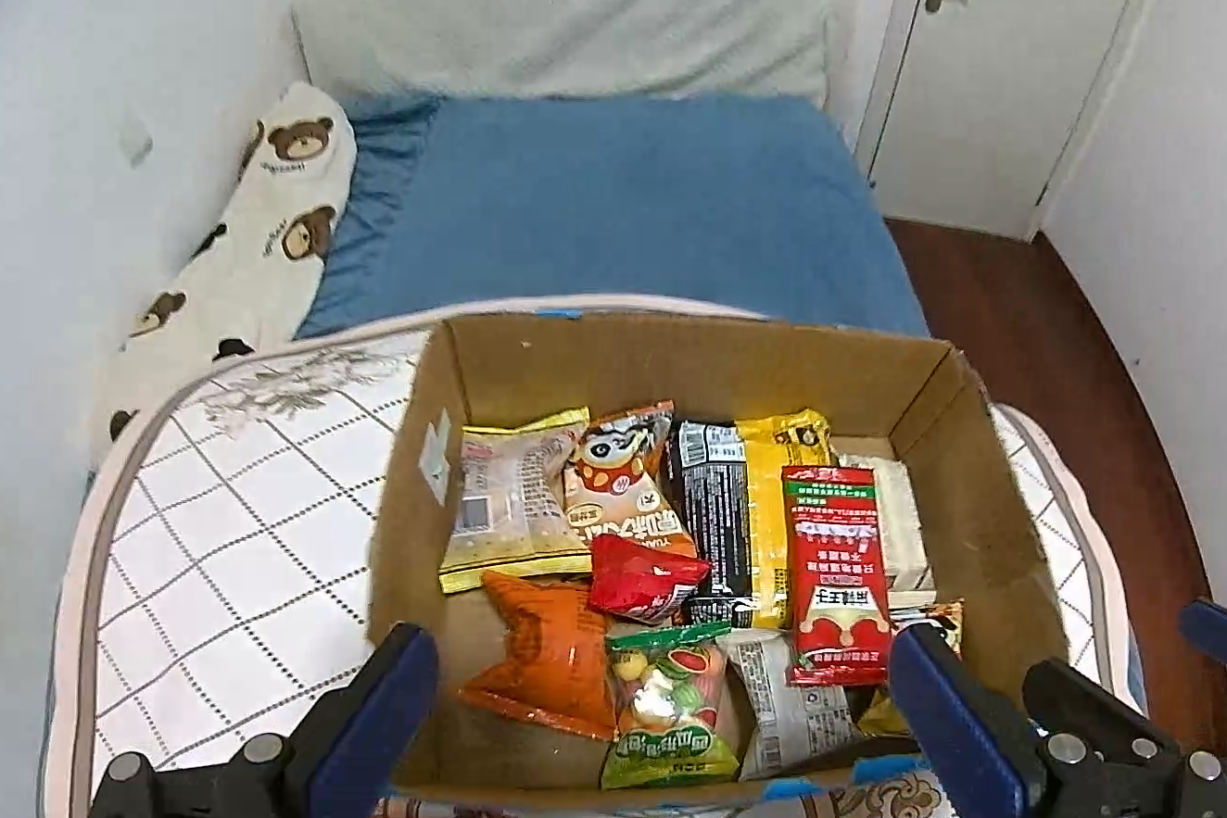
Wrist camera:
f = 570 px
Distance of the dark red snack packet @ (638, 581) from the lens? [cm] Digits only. 29.5
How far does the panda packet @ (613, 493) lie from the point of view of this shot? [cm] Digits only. 34.0
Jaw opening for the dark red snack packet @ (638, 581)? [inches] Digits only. 2.1
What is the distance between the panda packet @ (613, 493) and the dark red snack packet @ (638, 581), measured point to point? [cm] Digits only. 6.6
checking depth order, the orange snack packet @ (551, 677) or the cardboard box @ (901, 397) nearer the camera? orange snack packet
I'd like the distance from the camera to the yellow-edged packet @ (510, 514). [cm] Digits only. 30.4
